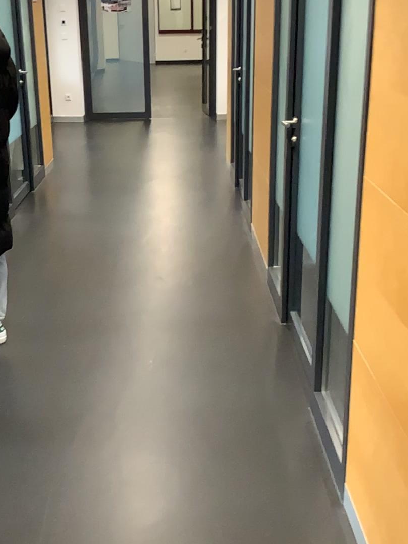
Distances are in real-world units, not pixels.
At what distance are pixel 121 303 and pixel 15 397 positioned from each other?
1.15 metres

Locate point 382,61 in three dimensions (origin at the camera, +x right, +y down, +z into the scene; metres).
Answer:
(0.44, -0.52, 2.02)

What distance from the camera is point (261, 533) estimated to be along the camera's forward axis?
2.45 metres

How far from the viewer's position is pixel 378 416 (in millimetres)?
2125

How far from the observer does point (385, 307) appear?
6.60 ft

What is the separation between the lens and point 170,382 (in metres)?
3.43

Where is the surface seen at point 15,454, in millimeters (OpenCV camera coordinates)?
(-681, 659, 2877)

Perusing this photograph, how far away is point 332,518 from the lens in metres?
2.50

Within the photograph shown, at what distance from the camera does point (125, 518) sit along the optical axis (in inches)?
99.3

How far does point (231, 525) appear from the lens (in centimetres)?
249

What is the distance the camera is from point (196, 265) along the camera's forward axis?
4.95 m

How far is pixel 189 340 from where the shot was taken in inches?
152

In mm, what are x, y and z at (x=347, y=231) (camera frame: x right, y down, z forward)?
(429, -121, 2404)
